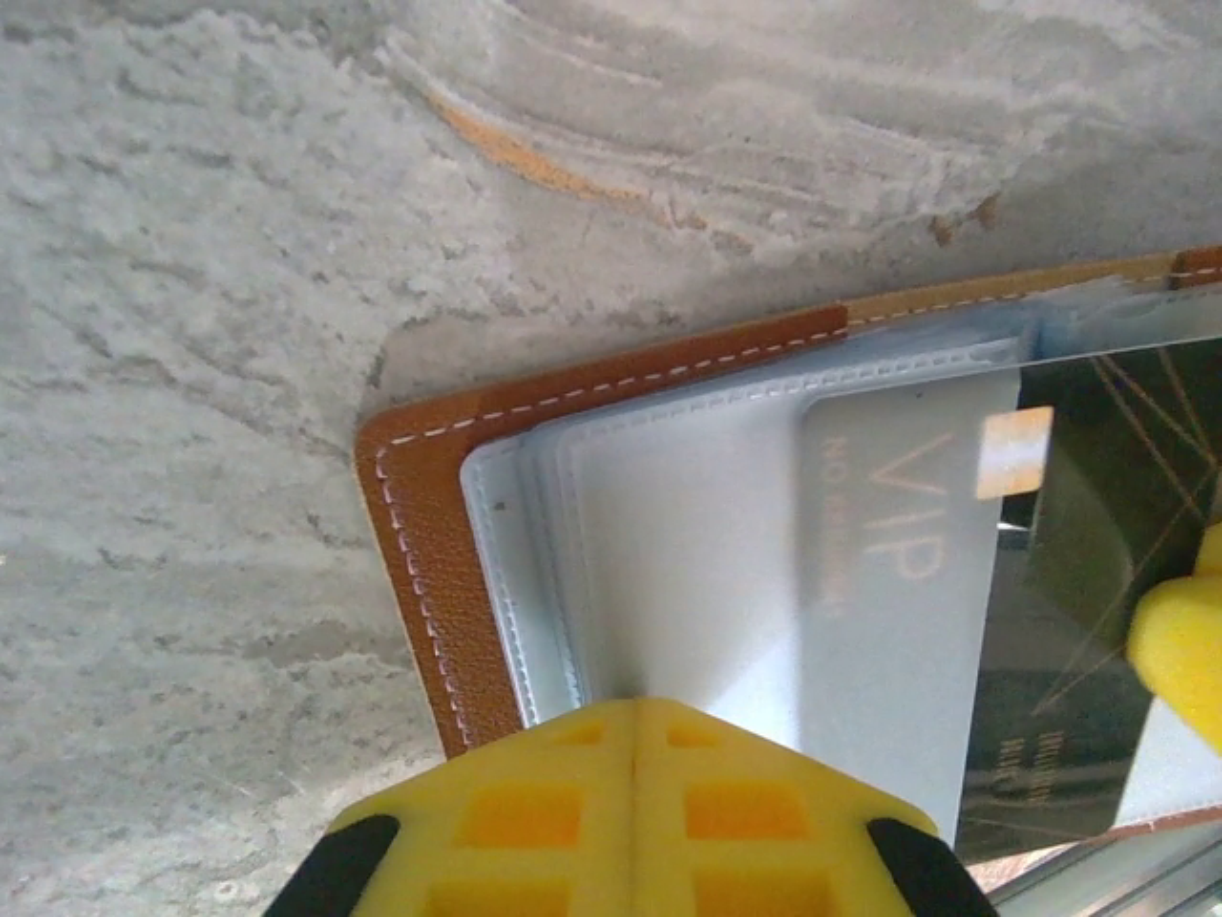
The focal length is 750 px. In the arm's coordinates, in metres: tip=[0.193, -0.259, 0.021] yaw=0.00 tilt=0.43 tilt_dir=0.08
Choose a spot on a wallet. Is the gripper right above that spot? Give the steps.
Wallet: at (867, 530)
Where the gripper would land: (592, 680)
Gap right in the picture ≈ 0.027 m
Gap up in the picture ≈ 0.027 m
Picture right, in the arm's axes = (cos(yaw), sin(yaw)) = (cos(0.00), sin(0.00)) = (1.000, 0.000)
Picture up, in the arm's axes = (-sin(yaw), cos(yaw)) = (0.000, 1.000)
Move = gap right * picture right + gap up * picture up = 0.027 * (1.000, 0.000) + 0.027 * (0.000, 1.000) = (0.027, 0.027) m
New position = tip + move = (0.193, -0.259) + (0.027, 0.027) = (0.220, -0.232) m
Length of the move = sqrt(0.027^2 + 0.027^2) = 0.038 m
Lined up (within 0.02 m)? 0.038 >= 0.02, so no
